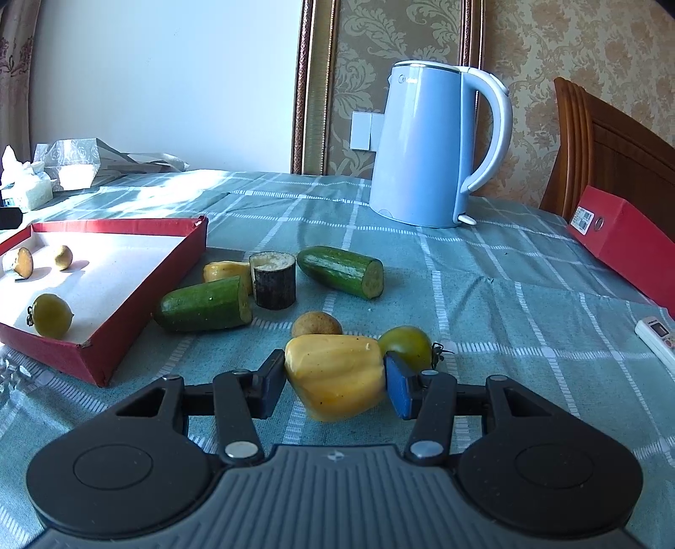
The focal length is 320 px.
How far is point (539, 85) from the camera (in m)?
0.570
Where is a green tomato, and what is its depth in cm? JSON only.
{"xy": [409, 342], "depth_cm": 16.5}
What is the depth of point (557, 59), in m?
0.518
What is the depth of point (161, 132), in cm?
75.0
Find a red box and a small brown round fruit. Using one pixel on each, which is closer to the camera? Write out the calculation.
Red box: at (92, 361), depth ≈ 14.0 cm
Small brown round fruit: at (315, 321), depth ≈ 19.0 cm
Compare the depths: 14.0 < 19.0
Closer to the camera: red box
